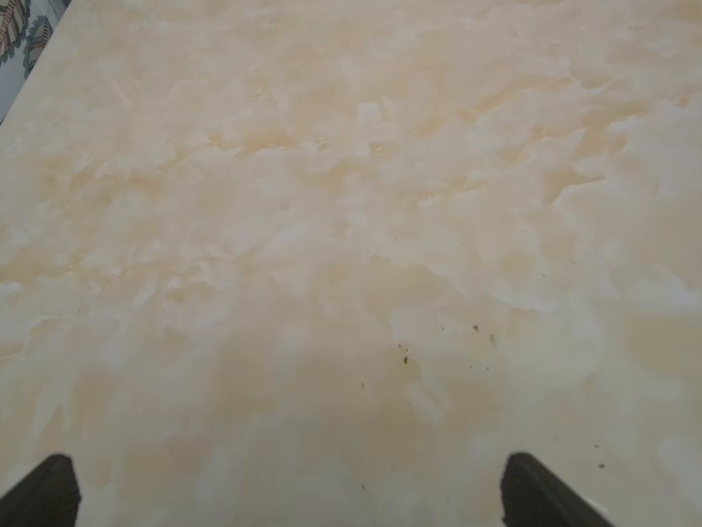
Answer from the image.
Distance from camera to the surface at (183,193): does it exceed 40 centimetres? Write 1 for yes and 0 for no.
0

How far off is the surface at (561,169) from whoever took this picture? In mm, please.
Approx. 206 millimetres.

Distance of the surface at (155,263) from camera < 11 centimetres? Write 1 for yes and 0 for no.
0

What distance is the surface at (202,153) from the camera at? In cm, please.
Approx. 23.6 centimetres.

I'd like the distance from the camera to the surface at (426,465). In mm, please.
Approx. 155 millimetres.

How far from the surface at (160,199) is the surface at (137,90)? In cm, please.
Approx. 9.8 centimetres.

